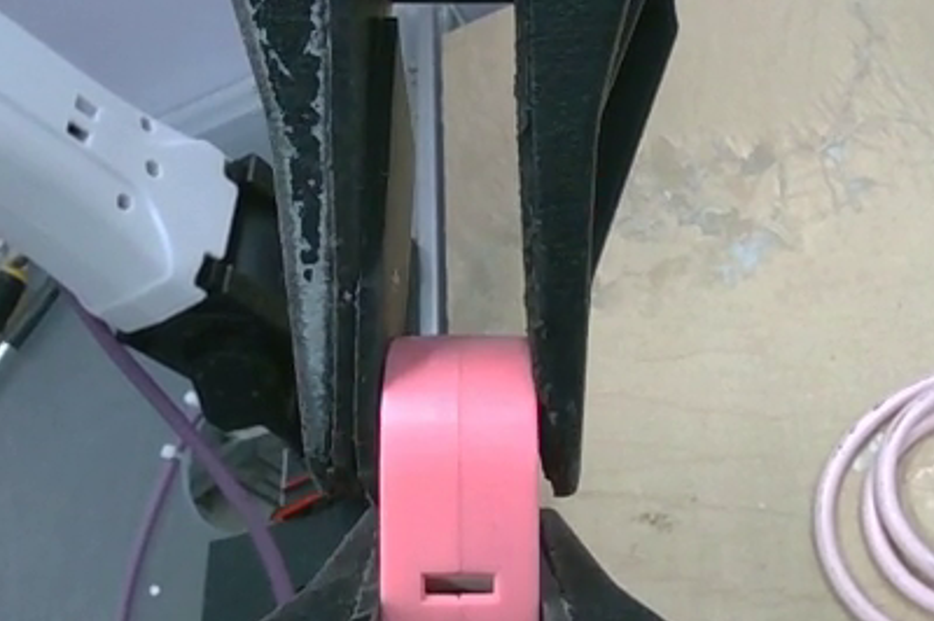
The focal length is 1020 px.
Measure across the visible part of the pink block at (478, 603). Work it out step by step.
Real size ~ 1.4 cm
Endpoints: (381, 603), (538, 603)
Size in the image = 538 - 381 = 157 px
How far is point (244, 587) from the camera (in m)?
0.475
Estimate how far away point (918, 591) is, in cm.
34.0
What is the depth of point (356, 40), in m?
0.100
